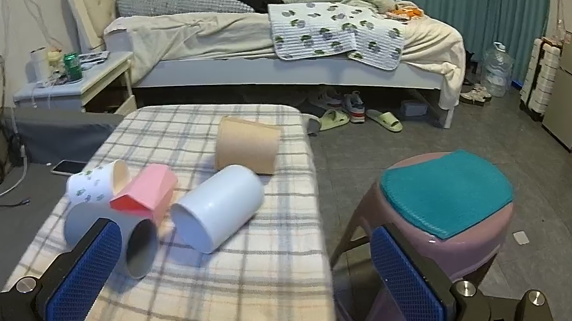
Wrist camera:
<question>How do the white cup seen at column 216, row 209 and the purple stool compare, which is closer to the camera?</question>
<answer>white cup</answer>
<question>What's the physical length of the white cup seen at column 216, row 209, in m?</question>
<answer>0.118</answer>
<question>The white cup seen at column 216, row 209: how wide, in m?</question>
<answer>0.067</answer>
